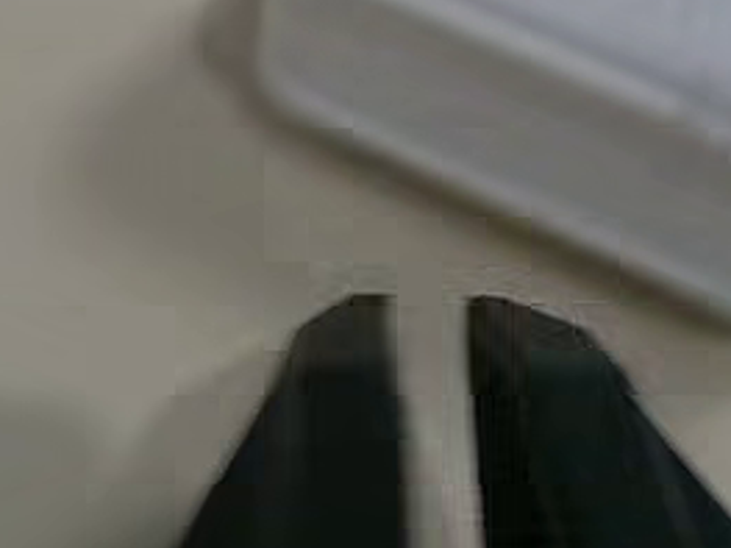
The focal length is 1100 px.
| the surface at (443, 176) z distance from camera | 13 centimeters. |
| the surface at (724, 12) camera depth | 11 centimeters. |
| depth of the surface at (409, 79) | 12 centimeters. |
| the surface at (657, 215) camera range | 12 centimeters. |
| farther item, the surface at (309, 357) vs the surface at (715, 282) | The surface at (715, 282). |
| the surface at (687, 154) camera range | 11 centimeters. |
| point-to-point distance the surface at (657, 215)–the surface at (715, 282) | 1 centimeter. |
